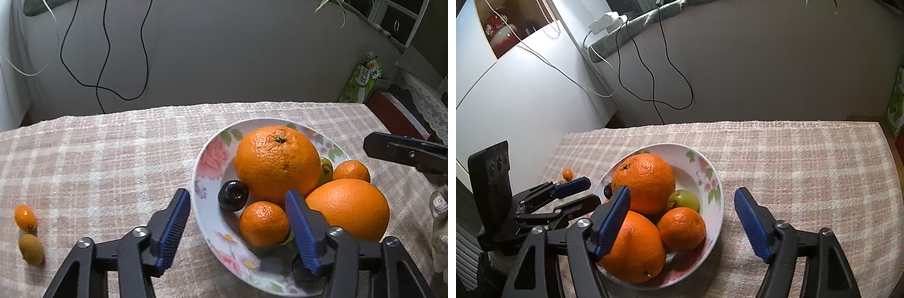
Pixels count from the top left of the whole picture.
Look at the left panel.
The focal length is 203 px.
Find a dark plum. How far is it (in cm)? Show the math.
Pixel: (233, 195)
Opposite edges: (225, 211), (240, 181)
Size in the image = √((240 − 225)² + (211 − 181)²) = 34 px
True size ≈ 2.5 cm
Distance from the camera = focal length × true size / size in the image = 203 × 2.5 / 34 = 14.9 cm
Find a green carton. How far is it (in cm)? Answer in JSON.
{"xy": [363, 79], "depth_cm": 72.3}
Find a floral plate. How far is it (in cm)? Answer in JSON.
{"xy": [209, 158], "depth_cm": 17.0}
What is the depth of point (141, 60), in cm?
43.3
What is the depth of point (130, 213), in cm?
14.8
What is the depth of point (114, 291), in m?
0.098
